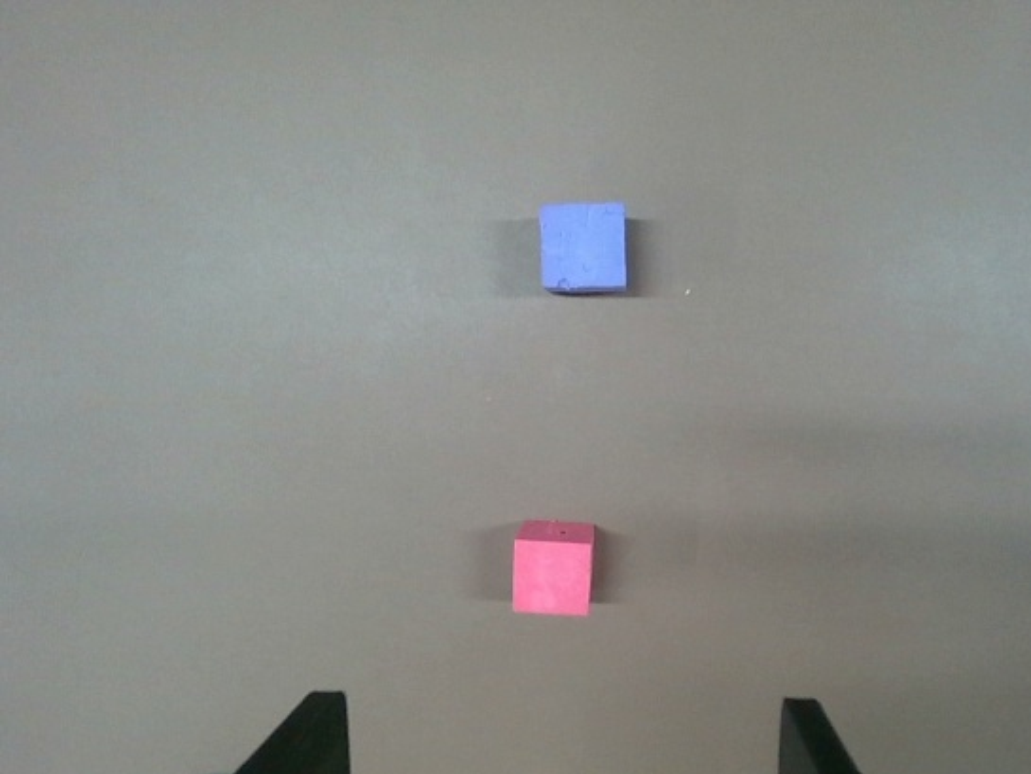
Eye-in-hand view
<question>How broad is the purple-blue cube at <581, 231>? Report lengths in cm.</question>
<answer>6.0</answer>
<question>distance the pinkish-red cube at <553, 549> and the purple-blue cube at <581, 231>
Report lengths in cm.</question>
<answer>23.9</answer>
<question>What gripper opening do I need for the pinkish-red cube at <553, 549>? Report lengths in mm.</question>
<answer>60</answer>
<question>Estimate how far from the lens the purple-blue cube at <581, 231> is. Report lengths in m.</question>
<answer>0.529</answer>
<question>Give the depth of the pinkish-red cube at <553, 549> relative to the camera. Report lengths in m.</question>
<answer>0.569</answer>
